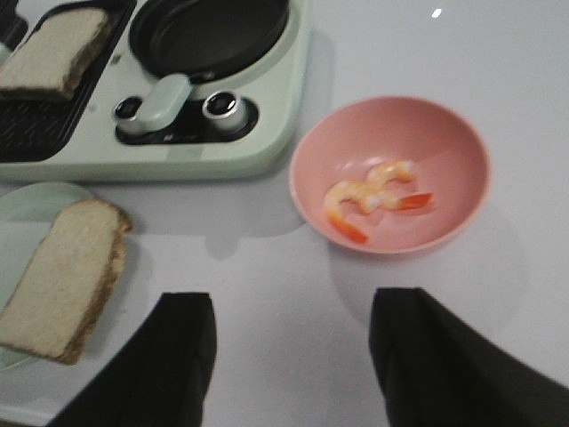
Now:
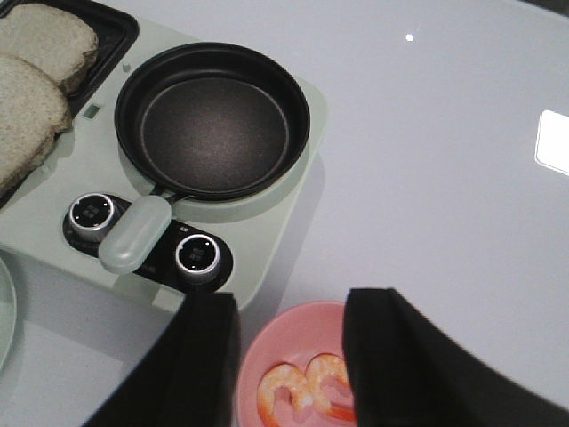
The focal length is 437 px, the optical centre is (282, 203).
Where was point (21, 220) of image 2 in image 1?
[84, 145]
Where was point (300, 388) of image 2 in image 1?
[363, 192]
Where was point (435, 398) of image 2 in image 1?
on the gripper
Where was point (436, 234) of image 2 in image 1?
[461, 42]
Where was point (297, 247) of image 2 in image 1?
[327, 104]
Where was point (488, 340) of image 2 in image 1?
[550, 100]
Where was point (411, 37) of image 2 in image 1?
out of view
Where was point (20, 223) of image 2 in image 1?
[84, 148]
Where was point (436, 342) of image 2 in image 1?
on the gripper
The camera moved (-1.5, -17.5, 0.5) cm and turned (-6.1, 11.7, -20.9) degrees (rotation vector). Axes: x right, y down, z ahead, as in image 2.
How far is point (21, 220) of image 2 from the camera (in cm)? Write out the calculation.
Match in image 1: (84, 145)
Lens distortion: small
Corrected for the turn = (84, 145) rotated by (6.1, -11.7, 20.9) degrees = (7, -8)
Parallax in y = -8 - 220 = -228 px
Pixels from centre = -8 - 203 = -211 px
Depth = (focal length · move down - pixels from centre · move ahead) / parallax = (437 · (-17.5) - (-211) · 0.5) / (-228) = (-7647.5 - (-105.5)) / (-228) = -7542 / (-228) = 33.1 cm
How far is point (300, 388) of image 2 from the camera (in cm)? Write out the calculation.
Match in image 1: (363, 192)
Lens distortion: small
Corrected for the turn = (363, 192) rotated by (6.1, -11.7, 20.9) degrees = (282, 160)
Parallax in y = 160 - 388 = -228 px
Pixels from centre = 160 - 203 = -43 px
Depth = (focal length · move down - pixels from centre · move ahead) / parallax = (437 · (-17.5) - (-43) · 0.5) / (-228) = (-7647.5 - (-21.5)) / (-228) = -7626 / (-228) = 33.4 cm
